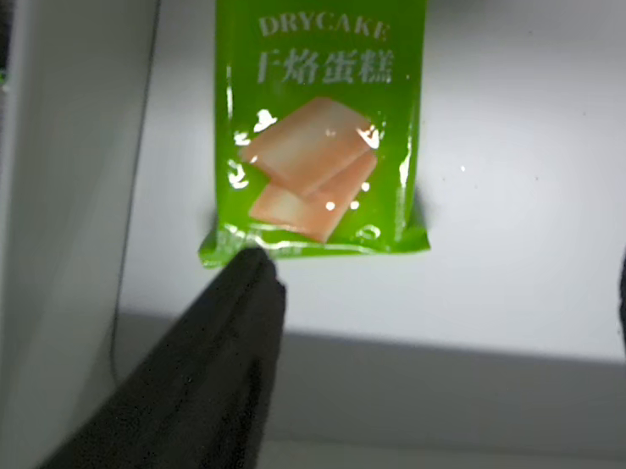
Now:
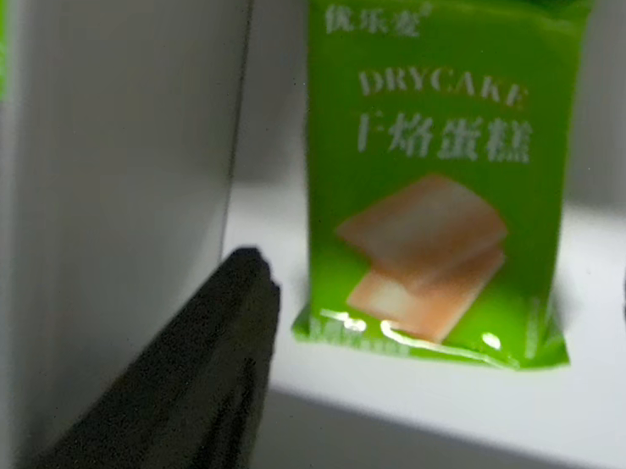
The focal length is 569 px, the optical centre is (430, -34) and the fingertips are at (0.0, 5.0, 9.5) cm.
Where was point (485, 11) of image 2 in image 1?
out of view
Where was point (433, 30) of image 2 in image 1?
out of view
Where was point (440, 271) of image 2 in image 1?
[326, 178]
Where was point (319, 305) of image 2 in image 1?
[225, 220]
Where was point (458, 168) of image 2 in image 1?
[339, 90]
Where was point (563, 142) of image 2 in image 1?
[418, 64]
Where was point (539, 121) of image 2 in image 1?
[399, 49]
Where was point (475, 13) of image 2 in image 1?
out of view
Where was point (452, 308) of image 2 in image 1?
[336, 208]
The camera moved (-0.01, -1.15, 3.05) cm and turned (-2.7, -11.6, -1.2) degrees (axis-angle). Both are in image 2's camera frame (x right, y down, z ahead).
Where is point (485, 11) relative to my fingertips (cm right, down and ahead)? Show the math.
Match in image 1: out of view, so can't triangulate
Depth ≈ 8.7 cm
Right of the camera = (x - centre x) · depth / focal length = (485 - 430) · 8.7 / 569 = 0.8 cm
Down from the camera = (y - centre y) · depth / focal length = (11 - (-34)) · 8.7 / 569 = 0.7 cm
From the fingertips = (right, down, depth) - fingertips = (0.8, 0.7, 8.7) - (0.0, 5.0, 9.5) = (0.8, -4.3, -0.8) cm
Is that point where the fingertips would close? no
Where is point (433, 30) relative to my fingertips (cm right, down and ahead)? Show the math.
Match in image 1: out of view, so can't triangulate
Depth ≈ 8.8 cm
Right of the camera = (x - centre x) · depth / focal length = (433 - 430) · 8.8 / 569 = 0.0 cm
Down from the camera = (y - centre y) · depth / focal length = (30 - (-34)) · 8.8 / 569 = 1.0 cm
From the fingertips = (right, down, depth) - fingertips = (0.0, 1.0, 8.8) - (0.0, 5.0, 9.5) = (0.0, -4.0, -0.7) cm
Is that point where the fingertips would close? no
